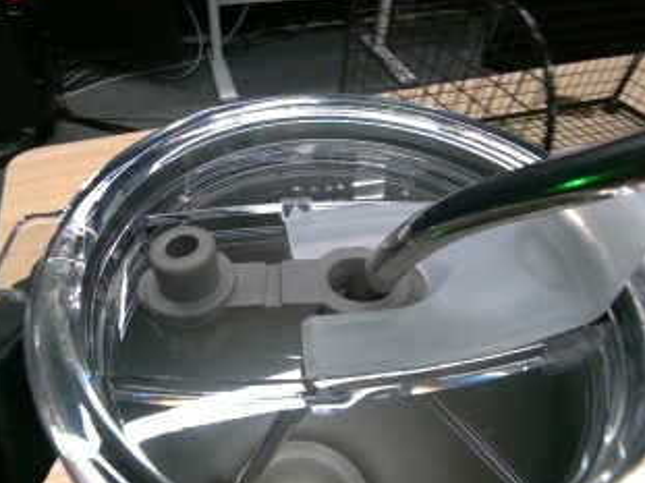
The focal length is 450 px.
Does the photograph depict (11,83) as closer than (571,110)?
No

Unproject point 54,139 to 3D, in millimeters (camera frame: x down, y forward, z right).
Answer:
(-348, 1461, -914)

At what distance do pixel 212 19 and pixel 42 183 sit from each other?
1634 millimetres

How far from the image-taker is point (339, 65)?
1.97 metres

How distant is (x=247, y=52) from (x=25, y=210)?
187.7 cm

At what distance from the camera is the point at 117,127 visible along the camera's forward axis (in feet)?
5.04

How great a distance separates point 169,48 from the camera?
5.343 feet

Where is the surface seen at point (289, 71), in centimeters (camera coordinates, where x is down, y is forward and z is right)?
(-72.2, 189.8, -14.4)

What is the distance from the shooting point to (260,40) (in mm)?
2123

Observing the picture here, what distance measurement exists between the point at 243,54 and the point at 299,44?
28.6 cm

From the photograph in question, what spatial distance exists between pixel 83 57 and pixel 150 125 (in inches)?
27.73

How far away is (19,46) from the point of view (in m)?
1.34

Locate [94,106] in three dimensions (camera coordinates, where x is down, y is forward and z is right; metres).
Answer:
(-0.509, 1.624, -0.860)

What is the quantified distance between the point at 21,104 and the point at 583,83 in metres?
1.55

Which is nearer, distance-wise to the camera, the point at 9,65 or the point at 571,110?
the point at 571,110

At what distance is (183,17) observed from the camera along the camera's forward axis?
1841mm

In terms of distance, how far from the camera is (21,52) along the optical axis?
1.32m

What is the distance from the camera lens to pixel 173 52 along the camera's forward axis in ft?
5.37

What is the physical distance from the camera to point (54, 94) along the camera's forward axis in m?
1.55

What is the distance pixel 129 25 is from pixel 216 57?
36.1 cm
